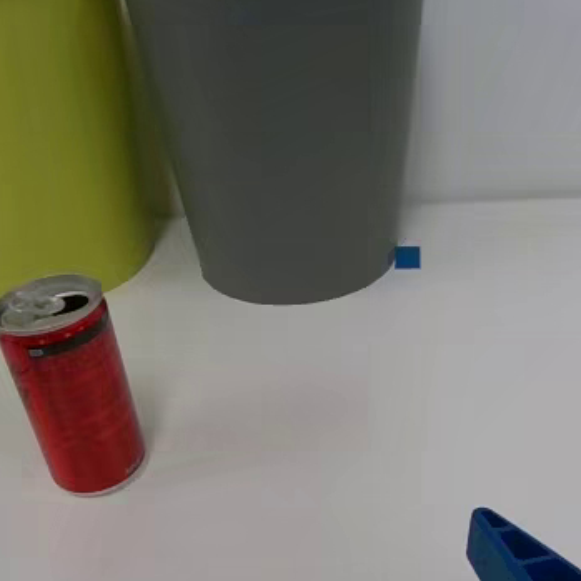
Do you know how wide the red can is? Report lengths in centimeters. 4.8 cm
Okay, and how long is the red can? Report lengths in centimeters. 11.0 cm
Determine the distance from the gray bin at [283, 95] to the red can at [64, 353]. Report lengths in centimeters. 20.4 cm
